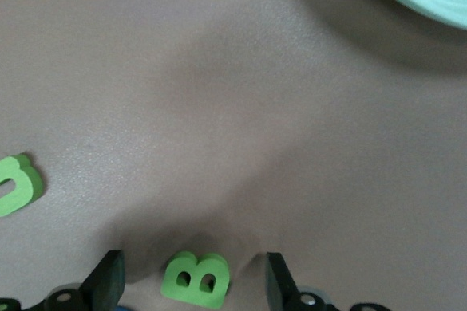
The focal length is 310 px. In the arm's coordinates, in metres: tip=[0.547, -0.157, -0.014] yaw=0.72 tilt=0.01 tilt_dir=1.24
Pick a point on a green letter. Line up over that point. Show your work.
Green letter: at (184, 285)
Where the gripper would land: (194, 272)
Offset right in the picture ≈ -0.004 m
Offset up in the picture ≈ 0.002 m
Picture right, in the arm's axes = (cos(yaw), sin(yaw)) = (cos(0.72), sin(0.72)) = (0.752, 0.659)
Picture up, in the arm's axes = (-sin(yaw), cos(yaw)) = (-0.659, 0.752)
Move = offset right * picture right + offset up * picture up = -0.004 * (0.752, 0.659) + 0.002 * (-0.659, 0.752) = (-0.004, -0.001) m
Goal = tip + move = (0.547, -0.157) + (-0.004, -0.001) = (0.543, -0.158) m
Distance to move = sqrt((-0.004)^2 + (-0.001)^2) = 0.004 m
Lined up to begin with (within 0.02 m)? 0.004 < 0.02, so yes
